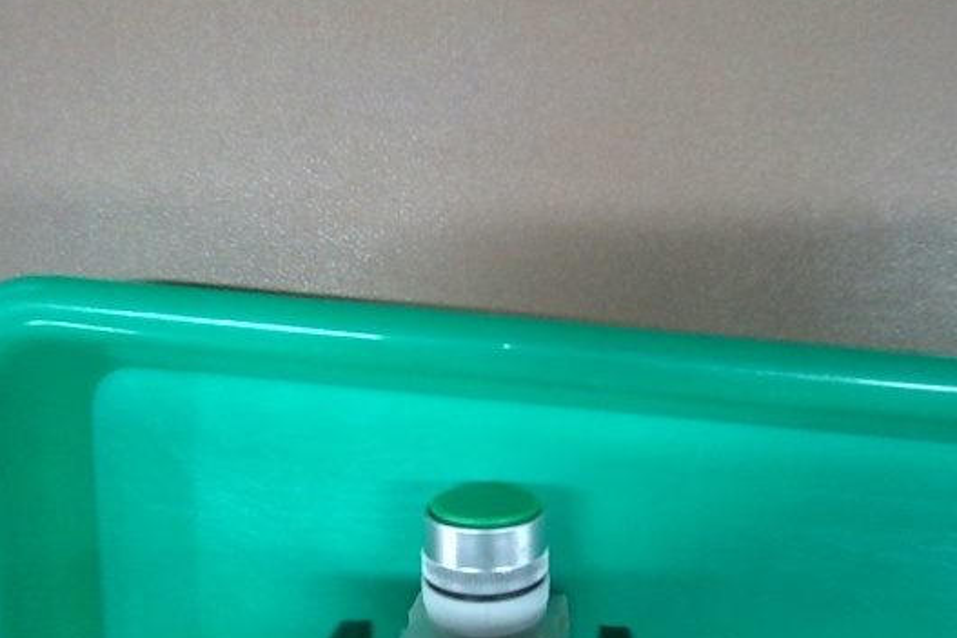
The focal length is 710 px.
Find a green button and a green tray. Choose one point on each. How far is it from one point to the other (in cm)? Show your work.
Green button: at (478, 506), depth ~ 14.9 cm
Green tray: at (187, 477), depth ~ 16.7 cm
Difference in the image plane ~ 7.1 cm
Depth difference = 16.7 - 14.9 = 1.8 cm
Straight-line distance = sqrt(difference in the image plane**2 + depth difference**2) = sqrt(7.1**2 + 1.8**2) = 7.3 cm
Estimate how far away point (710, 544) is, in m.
0.166
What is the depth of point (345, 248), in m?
0.156
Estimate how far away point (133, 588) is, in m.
0.174
